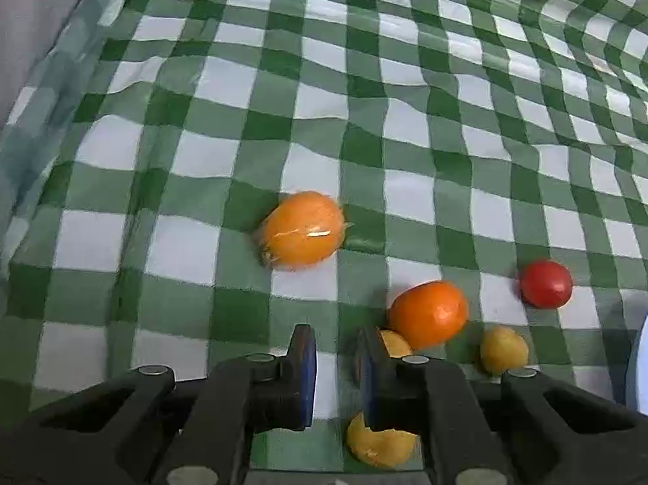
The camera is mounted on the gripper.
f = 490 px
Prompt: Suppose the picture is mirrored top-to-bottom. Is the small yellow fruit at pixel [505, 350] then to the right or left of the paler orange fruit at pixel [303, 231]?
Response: right

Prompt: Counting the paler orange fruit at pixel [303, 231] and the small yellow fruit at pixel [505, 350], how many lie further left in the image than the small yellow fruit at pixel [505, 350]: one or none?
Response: one

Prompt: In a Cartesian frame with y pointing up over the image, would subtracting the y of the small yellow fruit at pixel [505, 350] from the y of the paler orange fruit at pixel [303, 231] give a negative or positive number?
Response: positive

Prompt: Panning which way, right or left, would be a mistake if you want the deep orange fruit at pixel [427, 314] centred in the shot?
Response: left

